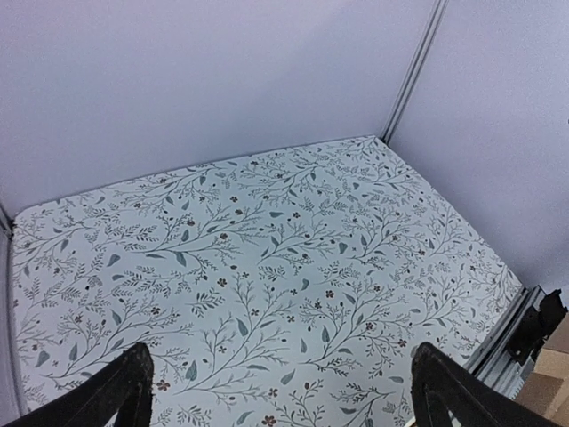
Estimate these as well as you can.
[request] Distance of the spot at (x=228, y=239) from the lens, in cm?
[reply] about 58.7 centimetres
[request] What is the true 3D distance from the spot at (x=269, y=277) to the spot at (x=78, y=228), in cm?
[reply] about 40.2 centimetres
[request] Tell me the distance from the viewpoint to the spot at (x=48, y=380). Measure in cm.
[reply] about 31.7 centimetres
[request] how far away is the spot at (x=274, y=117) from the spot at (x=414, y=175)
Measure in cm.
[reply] about 48.3 centimetres
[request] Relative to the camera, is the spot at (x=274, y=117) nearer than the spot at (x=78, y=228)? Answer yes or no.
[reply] no
